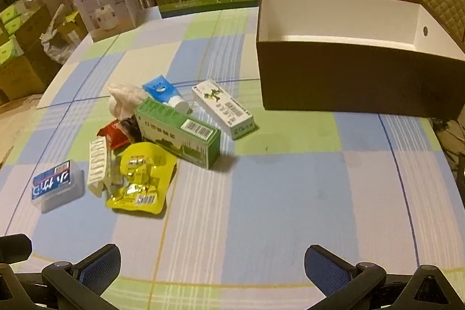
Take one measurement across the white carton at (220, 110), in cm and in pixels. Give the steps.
Actual span ≈ 4.5 cm
Edges: (213, 119), (233, 97)
Apparent span = √((233 − 213)² + (119 − 97)²) = 30 px
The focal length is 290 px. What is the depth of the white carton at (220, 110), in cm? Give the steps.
Distance = focal length × actual span / apparent span = 290 × 4.5 / 30 = 43.5 cm
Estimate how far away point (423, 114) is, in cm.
35.0
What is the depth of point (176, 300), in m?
0.283
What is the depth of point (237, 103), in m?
0.406
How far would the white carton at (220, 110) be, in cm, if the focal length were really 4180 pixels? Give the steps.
Distance = focal length × actual span / apparent span = 4180 × 4.5 / 30 = 627.0 cm
